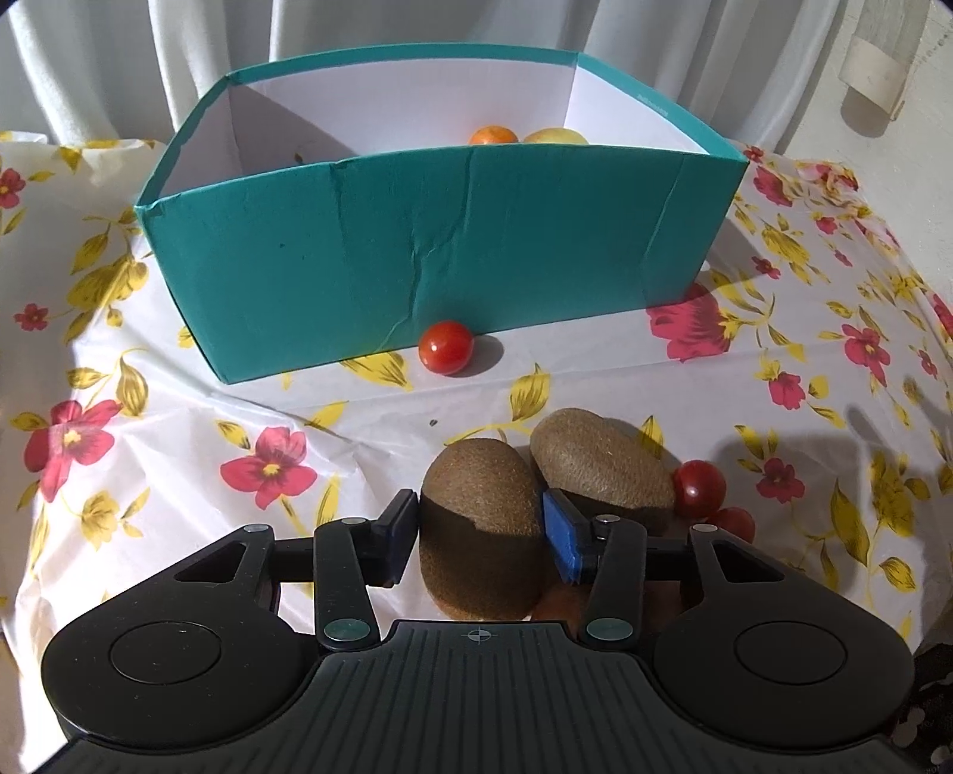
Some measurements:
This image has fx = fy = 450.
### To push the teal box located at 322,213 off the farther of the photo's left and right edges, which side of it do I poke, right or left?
left

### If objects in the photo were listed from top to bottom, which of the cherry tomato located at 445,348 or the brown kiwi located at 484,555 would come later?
the brown kiwi

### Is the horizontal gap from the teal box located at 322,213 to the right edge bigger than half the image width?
yes

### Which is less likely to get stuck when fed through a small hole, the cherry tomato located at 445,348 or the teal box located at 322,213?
the cherry tomato

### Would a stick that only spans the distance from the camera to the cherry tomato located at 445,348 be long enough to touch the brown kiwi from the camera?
yes

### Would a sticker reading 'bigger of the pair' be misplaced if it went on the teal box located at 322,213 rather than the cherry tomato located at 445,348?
no

